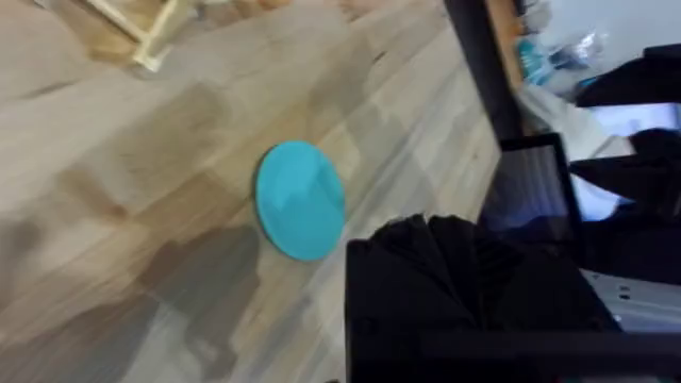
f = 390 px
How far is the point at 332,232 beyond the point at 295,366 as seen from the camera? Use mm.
roughly 58 mm
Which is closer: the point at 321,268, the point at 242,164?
the point at 242,164
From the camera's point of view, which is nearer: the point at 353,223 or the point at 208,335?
the point at 208,335
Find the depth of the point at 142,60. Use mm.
roughly 272 mm
